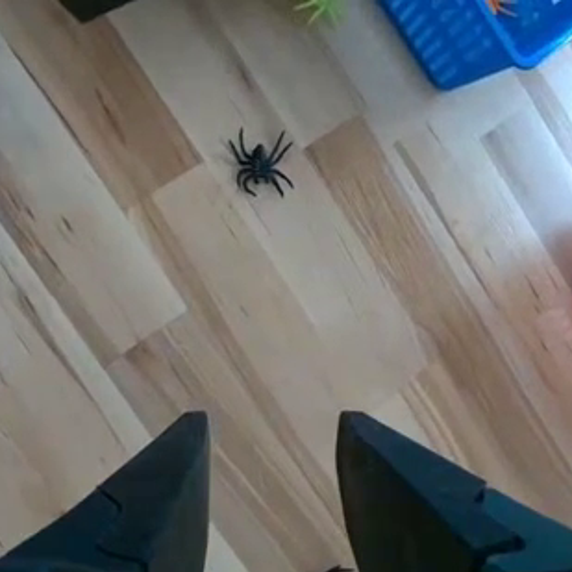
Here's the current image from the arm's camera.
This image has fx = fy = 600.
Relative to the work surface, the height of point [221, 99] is zero centimetres.
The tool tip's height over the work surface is fifteen centimetres.
